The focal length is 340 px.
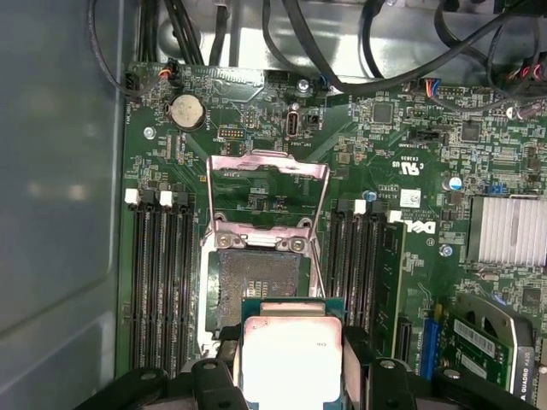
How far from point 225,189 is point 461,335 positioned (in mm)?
163

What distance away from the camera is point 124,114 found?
0.702 feet

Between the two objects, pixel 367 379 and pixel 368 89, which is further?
pixel 368 89

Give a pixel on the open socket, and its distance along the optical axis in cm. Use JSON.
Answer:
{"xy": [257, 278], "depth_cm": 21.7}

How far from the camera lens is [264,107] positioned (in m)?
0.215

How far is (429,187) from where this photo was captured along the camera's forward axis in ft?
0.720

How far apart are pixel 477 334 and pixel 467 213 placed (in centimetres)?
8.0

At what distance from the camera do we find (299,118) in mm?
213

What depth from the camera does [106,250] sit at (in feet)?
0.675

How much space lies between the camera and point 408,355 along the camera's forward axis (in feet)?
0.727

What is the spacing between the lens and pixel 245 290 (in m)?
0.218

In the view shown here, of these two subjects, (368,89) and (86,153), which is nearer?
(86,153)

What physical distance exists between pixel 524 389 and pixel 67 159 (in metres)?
0.240

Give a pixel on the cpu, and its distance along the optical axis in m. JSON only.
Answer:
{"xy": [291, 354], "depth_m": 0.138}

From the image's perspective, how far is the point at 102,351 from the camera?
0.217 metres

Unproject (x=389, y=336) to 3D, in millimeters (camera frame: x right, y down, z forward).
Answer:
(68, 74, 196)

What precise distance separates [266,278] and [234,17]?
175mm

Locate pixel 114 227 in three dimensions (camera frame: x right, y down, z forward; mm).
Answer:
(-100, 12, 212)

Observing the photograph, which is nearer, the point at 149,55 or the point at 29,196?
the point at 29,196
